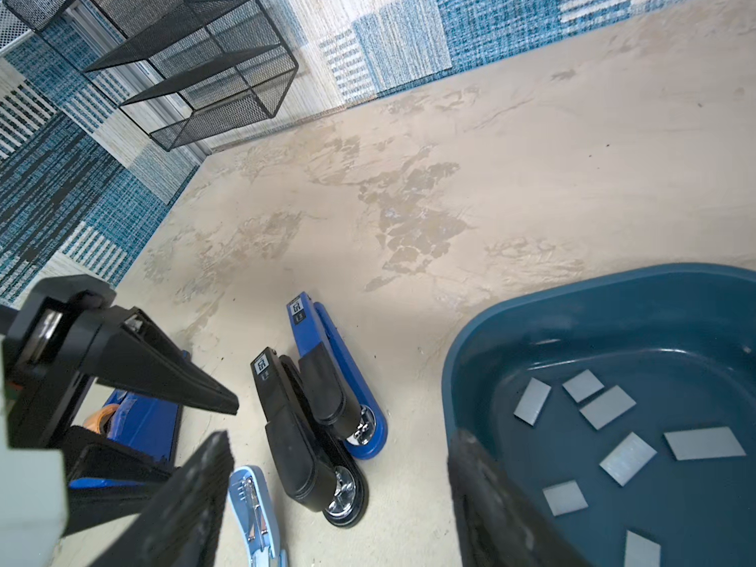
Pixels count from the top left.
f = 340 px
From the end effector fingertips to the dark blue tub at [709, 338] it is 220 millimeters.
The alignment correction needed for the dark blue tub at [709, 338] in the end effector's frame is 201 millimeters right and 31 millimeters down.
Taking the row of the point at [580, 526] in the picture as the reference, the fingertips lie above it.
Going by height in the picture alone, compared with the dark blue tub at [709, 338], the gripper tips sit lower.
